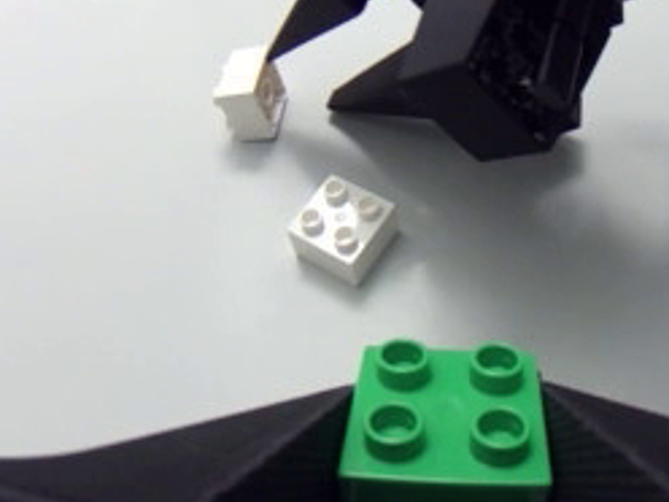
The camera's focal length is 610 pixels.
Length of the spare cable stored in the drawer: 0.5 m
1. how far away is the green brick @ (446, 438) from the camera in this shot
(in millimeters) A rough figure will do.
91 millimetres
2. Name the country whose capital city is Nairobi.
Kenya
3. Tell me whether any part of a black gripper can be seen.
Yes, it can.
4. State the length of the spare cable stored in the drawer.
The spare cable is 0.5 m long.
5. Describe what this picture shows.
A green toy brick is held between dark gripper fingers in the foreground, with two white bricks and another black gripper on a pale surface beyond.
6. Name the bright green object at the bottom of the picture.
It is a toy building brick with four round studs on top.
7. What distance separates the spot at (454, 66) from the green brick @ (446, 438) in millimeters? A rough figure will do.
95 millimetres
